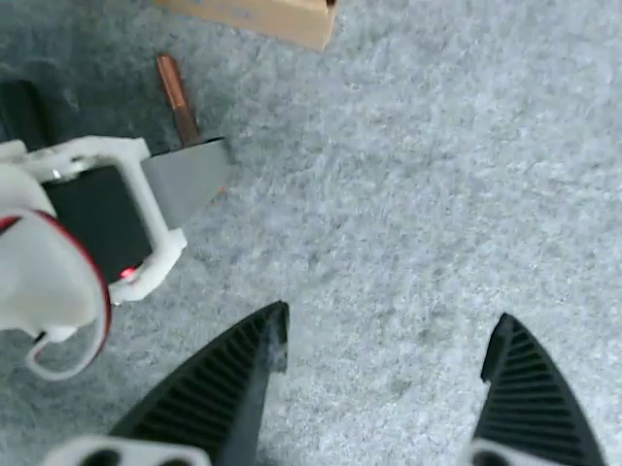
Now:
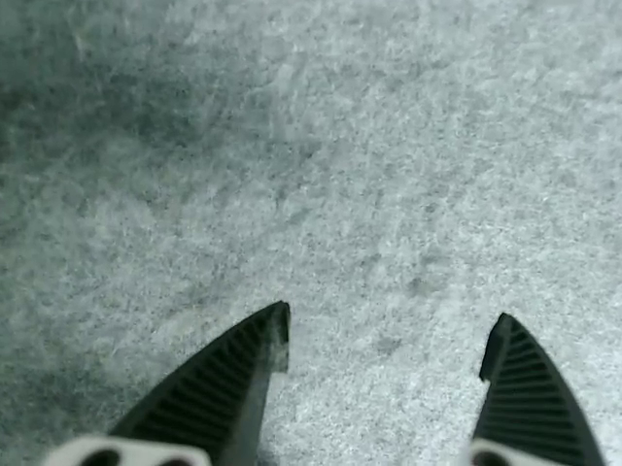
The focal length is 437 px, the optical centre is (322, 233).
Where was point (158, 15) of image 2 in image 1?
[220, 113]
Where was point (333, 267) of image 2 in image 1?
[355, 318]
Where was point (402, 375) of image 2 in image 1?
[412, 412]
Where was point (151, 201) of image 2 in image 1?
[205, 260]
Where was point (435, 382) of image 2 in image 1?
[441, 419]
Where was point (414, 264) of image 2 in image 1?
[424, 318]
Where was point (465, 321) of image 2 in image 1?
[466, 367]
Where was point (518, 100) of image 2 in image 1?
[512, 185]
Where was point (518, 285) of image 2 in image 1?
hidden
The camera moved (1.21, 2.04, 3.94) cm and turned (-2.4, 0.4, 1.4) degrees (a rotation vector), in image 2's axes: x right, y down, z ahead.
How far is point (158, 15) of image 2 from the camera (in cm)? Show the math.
Match in image 1: (220, 113)
Lens distortion: small
Without the rotation = (220, 113) rotated by (2.4, -0.4, -1.4) degrees = (212, 95)
Disparity in y = 95 - 15 = 80 px
Pixels from centre = 95 - 233 = -138 px
Depth = (focal length * move down - pixels from centre * move ahead) / disparity = (437 * 2.04 - (-138) * 3.94) / 80 = (891.48 - (-543.72)) / 80 = 1435.2 / 80 = 17.9 cm
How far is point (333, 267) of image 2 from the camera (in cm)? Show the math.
Match in image 1: (355, 318)
Lens distortion: small
Without the rotation = (355, 318) rotated by (2.4, -0.4, -1.4) degrees = (354, 298)
Disparity in y = 298 - 267 = 31 px
Pixels from centre = 298 - 233 = 65 px
Depth = (focal length * move down - pixels from centre * move ahead) / disparity = (437 * 2.04 - 65 * 3.94) / 31 = (891.48 - 256.1) / 31 = 635.38 / 31 = 20.5 cm
